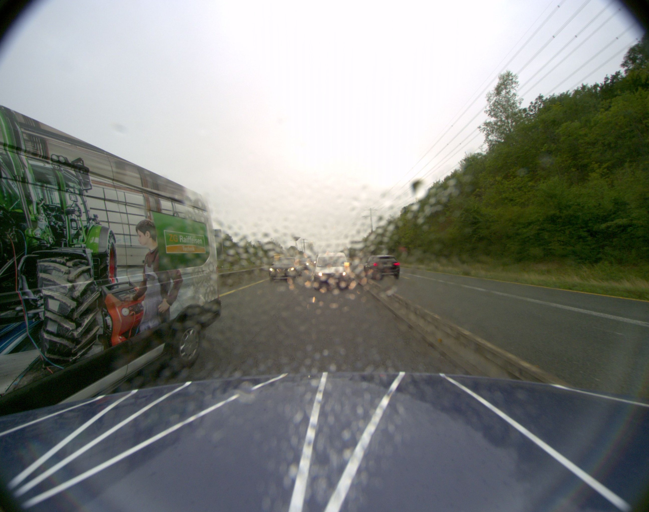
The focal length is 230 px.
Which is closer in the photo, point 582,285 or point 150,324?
point 150,324

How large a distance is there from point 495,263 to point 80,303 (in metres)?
21.4

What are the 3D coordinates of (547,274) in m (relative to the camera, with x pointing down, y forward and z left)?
(0.88, 12.46, -12.11)

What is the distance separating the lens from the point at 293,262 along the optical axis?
17018mm

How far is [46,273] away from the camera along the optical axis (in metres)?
1.68

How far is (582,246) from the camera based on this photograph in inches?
456

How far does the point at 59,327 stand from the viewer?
171 centimetres

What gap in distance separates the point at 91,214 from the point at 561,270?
17.9m

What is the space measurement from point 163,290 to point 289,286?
10872 millimetres

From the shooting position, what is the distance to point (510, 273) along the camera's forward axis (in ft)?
47.1

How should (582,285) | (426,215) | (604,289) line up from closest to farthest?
(604,289)
(582,285)
(426,215)

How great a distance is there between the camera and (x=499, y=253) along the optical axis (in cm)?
1718

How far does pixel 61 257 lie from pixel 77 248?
143 millimetres

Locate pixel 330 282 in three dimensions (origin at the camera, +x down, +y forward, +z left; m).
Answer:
(1.12, 10.77, -0.22)

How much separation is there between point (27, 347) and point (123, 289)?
0.81 m

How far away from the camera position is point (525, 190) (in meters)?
19.4

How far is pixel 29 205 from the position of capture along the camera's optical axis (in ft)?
5.30

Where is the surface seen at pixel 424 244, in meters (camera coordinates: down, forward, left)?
(-1.93, 31.25, -13.56)

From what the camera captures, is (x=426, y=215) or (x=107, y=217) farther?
(x=426, y=215)

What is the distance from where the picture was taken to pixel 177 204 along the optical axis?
10.8 feet

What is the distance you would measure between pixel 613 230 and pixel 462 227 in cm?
926

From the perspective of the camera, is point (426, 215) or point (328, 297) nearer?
point (328, 297)

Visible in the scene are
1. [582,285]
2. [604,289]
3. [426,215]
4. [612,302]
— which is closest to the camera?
[612,302]
